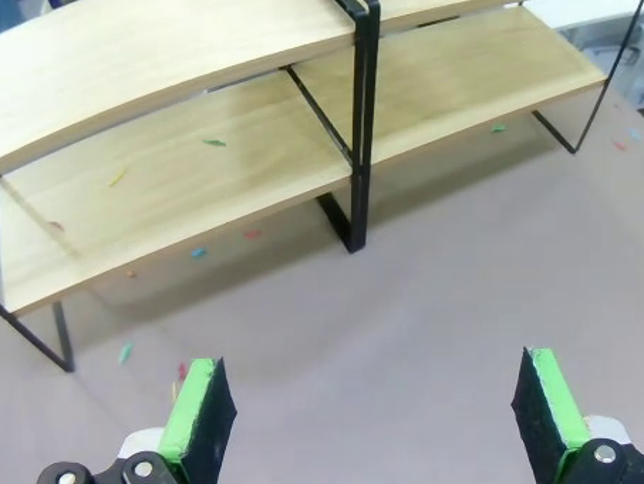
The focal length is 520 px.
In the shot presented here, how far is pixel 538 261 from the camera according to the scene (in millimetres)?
663

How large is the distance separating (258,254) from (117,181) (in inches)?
8.41

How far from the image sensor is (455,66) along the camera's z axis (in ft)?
2.081

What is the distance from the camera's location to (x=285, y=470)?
1.755 ft

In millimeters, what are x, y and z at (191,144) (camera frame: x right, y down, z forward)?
(-150, -110, 571)

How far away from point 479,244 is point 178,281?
1.333 ft

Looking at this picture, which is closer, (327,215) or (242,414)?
(242,414)

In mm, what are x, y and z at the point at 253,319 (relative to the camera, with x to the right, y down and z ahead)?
(-85, 96, 632)

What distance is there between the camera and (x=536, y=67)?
63.6 centimetres

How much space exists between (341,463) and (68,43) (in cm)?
50.5

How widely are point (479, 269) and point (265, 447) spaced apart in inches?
13.89

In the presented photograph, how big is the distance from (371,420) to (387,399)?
31 millimetres

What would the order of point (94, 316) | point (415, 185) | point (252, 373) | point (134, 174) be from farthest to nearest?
point (415, 185) > point (94, 316) > point (252, 373) > point (134, 174)

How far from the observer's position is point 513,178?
0.739 m

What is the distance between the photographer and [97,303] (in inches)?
25.41

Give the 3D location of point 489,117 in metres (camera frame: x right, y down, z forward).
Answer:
(0.199, -0.149, 0.583)

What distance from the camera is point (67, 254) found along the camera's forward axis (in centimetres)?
49.7

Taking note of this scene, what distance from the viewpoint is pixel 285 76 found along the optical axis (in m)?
0.631

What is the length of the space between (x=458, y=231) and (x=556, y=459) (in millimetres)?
614

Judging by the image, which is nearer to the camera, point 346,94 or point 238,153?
point 238,153

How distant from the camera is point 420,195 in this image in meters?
0.724

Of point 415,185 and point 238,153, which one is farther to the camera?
point 415,185

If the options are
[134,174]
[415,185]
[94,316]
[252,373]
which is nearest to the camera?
[134,174]
